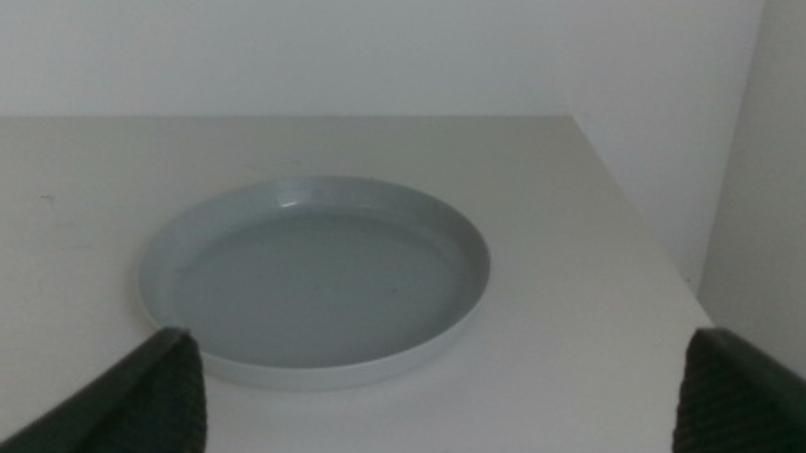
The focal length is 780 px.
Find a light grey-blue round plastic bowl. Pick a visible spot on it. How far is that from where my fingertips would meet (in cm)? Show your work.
Where the fingertips would meet: at (441, 387), depth ≈ 11.9 cm
Light grey-blue round plastic bowl: at (318, 273), depth ≈ 43.9 cm
Ahead = object depth - fingertip depth = 43.9 - 11.9 = 32.0 cm
Right of the fingertips ≈ -4.9 cm
Down from the fingertips ≈ 2.3 cm
Straight-line distance = √(ahead² + right² + down²) = √(32.0² + (-4.9)² + 2.3²) = 32.5 cm
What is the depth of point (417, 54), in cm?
62.5
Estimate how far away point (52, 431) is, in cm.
8.5
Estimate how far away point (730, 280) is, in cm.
68.2
